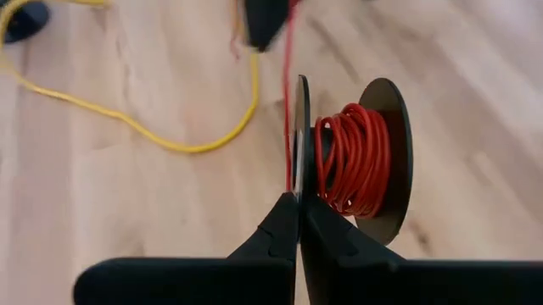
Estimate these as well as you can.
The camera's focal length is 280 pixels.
Question: Give the horizontal offset in the image from the fingertips to the small reel @ (386, 161). Report lengths in mm. Just the number. Count right as positive.
Answer: 33

Question: the depth at the small reel @ (386, 161)? Report lengths in mm. Just the number.
Answer: 106

Question: Gripper vs the small reel @ (386, 161) in the camera picture: move up or move down to point straight at it?
Answer: up

